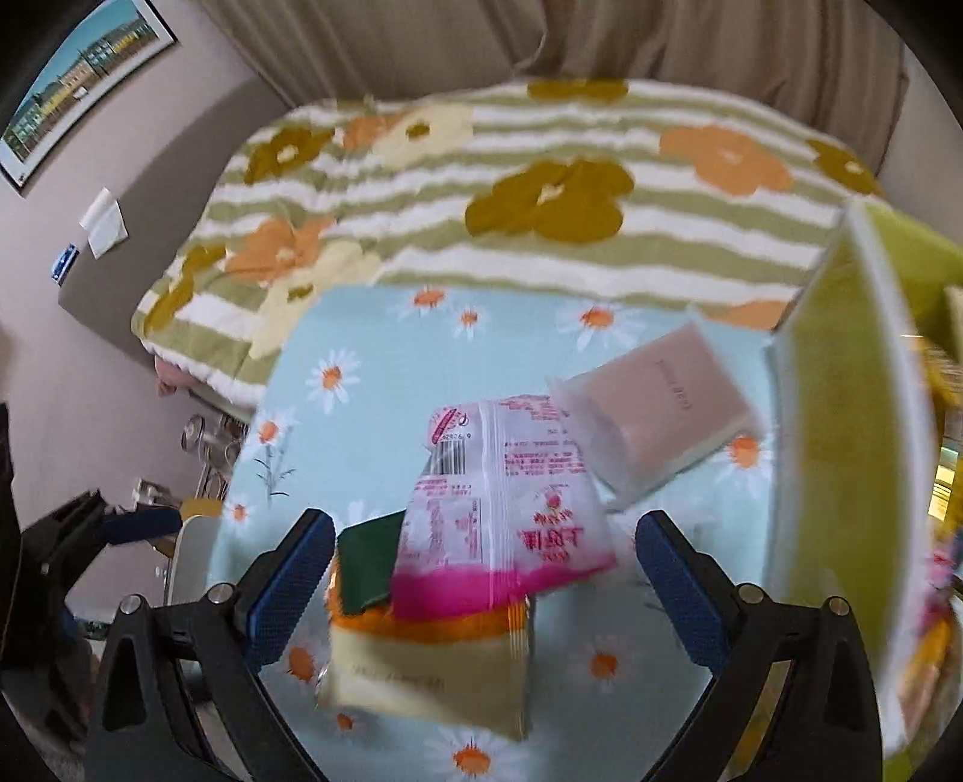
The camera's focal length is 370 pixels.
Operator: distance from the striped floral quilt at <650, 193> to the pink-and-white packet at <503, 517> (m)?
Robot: I'd say 0.596 m.
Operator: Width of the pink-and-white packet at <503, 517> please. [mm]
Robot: Best guess: 87 mm.
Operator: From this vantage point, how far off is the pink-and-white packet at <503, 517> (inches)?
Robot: The pink-and-white packet at <503, 517> sits about 6.1 in away.
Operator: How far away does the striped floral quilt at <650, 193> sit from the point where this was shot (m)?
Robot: Around 0.493 m.
